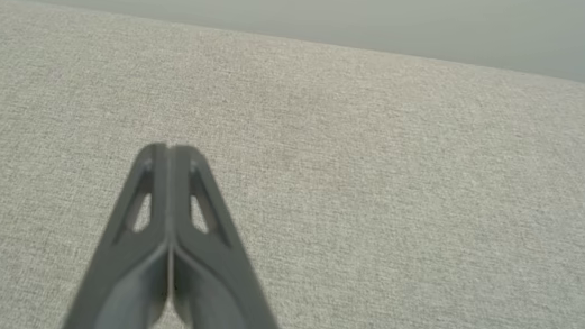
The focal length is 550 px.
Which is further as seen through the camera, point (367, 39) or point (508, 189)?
point (367, 39)

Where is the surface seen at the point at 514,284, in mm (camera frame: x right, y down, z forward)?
(103, 56, 304)

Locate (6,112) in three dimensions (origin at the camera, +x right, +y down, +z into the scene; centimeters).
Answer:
(-16.7, -2.9, 29.7)

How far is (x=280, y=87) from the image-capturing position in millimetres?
388

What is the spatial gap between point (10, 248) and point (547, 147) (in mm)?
338

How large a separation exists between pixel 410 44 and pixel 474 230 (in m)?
0.389

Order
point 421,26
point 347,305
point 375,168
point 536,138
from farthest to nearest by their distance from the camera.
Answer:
point 421,26
point 536,138
point 375,168
point 347,305

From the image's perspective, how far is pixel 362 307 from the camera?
26.8 centimetres

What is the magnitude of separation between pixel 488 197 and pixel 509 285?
0.203 feet

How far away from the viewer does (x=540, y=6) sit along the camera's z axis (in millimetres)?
639

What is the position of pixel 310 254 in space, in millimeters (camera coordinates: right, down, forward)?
(7, 43, 281)

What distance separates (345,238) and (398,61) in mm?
217

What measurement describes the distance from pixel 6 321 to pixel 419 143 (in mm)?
263

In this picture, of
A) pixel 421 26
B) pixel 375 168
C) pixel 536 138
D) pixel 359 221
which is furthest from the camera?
pixel 421 26

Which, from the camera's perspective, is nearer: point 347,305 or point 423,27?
point 347,305

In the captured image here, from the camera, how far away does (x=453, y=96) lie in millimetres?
436

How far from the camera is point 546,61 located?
2.255 feet

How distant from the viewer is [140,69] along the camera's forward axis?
1.202ft

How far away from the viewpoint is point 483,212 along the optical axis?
0.337m

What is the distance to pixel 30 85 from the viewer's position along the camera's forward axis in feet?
1.055

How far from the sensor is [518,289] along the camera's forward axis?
0.303 m

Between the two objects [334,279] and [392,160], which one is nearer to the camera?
[334,279]

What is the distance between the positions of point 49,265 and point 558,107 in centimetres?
38.4
